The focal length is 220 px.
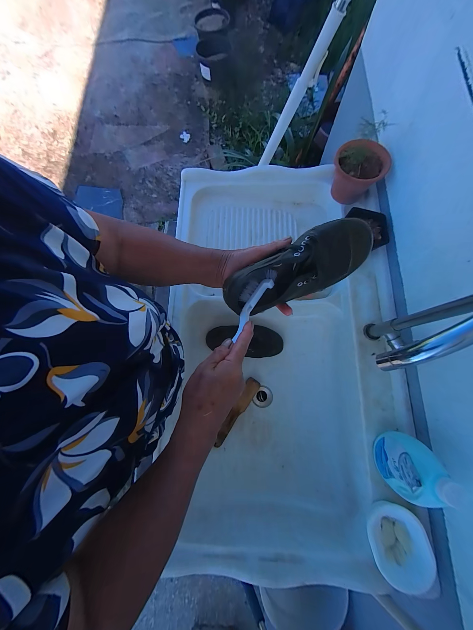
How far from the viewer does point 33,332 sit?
161 mm

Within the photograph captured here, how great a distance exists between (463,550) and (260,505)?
384mm

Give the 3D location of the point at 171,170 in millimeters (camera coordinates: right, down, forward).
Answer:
(-516, -1139, 1694)

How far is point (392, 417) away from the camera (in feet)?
1.615

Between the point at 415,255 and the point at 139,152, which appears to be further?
the point at 139,152

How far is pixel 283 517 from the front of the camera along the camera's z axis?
525mm

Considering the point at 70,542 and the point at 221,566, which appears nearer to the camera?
the point at 70,542

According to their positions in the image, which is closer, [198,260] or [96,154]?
[198,260]

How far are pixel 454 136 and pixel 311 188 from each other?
33.7 centimetres

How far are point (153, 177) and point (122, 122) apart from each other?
0.655 meters

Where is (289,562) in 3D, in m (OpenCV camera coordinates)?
(0.106, 0.502, 0.435)

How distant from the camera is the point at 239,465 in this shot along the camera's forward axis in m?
0.629

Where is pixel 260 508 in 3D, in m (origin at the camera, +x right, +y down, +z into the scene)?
(0.061, 0.492, 0.545)

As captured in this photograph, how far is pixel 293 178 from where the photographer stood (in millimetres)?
664

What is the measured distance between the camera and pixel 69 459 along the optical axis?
0.185 meters

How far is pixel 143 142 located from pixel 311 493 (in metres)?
2.477

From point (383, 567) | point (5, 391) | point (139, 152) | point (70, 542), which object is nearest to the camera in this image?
point (5, 391)

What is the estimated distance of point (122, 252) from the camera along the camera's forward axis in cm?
32.8

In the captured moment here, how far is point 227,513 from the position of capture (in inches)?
20.75

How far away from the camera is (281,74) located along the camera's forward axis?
197.9 centimetres

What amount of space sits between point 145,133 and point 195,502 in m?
2.471

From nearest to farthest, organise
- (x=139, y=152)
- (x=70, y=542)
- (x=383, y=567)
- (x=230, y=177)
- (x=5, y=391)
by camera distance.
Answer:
(x=5, y=391) < (x=70, y=542) < (x=383, y=567) < (x=230, y=177) < (x=139, y=152)

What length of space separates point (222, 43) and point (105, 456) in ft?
9.192
